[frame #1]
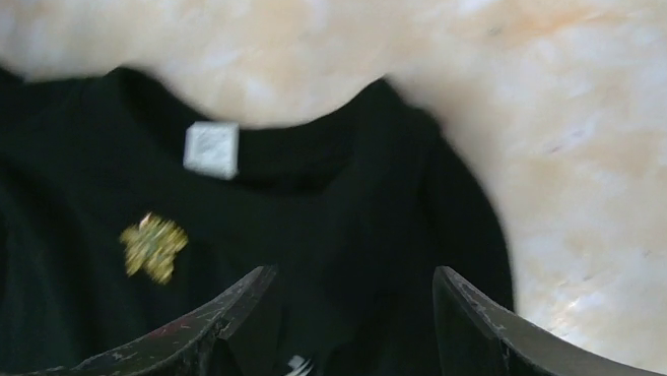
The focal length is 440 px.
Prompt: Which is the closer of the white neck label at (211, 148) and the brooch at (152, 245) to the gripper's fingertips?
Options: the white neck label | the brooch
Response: the white neck label

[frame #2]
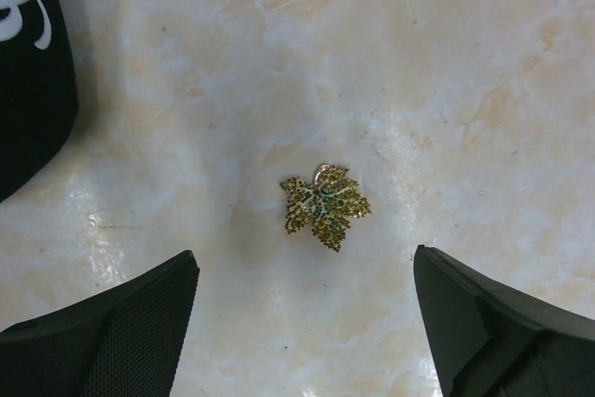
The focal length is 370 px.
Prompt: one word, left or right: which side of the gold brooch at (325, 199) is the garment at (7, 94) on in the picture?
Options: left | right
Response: left

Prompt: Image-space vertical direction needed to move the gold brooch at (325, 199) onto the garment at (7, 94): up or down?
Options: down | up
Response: up

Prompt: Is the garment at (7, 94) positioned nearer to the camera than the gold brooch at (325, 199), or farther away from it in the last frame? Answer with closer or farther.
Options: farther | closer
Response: closer

